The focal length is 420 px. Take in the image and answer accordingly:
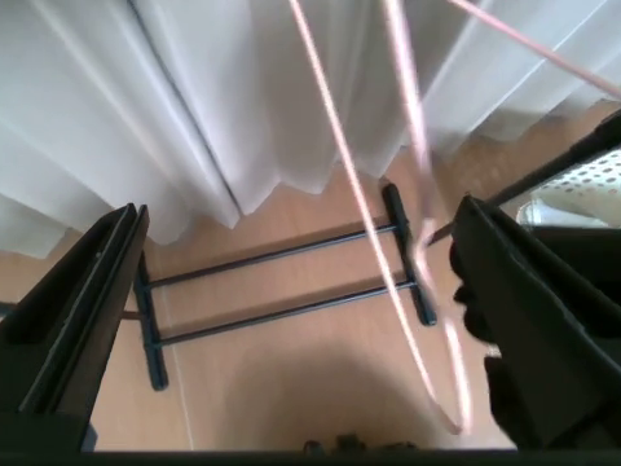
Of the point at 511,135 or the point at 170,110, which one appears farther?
the point at 511,135

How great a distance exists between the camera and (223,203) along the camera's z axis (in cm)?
100.8

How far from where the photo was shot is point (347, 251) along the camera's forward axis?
121.9cm

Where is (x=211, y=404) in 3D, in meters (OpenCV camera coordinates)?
(-0.264, 0.455, 1.107)

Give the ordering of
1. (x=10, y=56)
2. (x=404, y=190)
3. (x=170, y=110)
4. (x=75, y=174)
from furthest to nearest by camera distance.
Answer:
(x=404, y=190) → (x=75, y=174) → (x=170, y=110) → (x=10, y=56)

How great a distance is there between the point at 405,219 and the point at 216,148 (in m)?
0.65

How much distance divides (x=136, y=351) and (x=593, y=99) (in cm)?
143.2

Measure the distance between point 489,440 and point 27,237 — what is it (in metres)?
1.29

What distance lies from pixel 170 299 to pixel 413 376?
0.69 m

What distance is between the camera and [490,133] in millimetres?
1269

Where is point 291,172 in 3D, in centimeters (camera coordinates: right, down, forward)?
(-5.3, -16.1, 112.6)

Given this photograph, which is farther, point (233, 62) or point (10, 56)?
point (233, 62)

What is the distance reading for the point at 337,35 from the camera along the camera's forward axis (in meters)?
0.65

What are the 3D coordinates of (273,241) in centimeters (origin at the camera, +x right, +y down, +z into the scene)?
(-10.9, 2.2, 121.6)

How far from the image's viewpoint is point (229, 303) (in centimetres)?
117.1

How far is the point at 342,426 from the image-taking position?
43.78 inches

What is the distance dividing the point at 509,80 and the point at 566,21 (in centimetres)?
18.7

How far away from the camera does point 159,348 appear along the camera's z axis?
111.9 centimetres

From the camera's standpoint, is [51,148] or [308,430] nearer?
[51,148]

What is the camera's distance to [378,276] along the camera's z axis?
1197 mm

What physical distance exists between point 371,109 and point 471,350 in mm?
696

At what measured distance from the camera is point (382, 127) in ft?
3.17

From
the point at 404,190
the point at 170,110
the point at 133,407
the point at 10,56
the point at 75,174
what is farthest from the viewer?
the point at 404,190
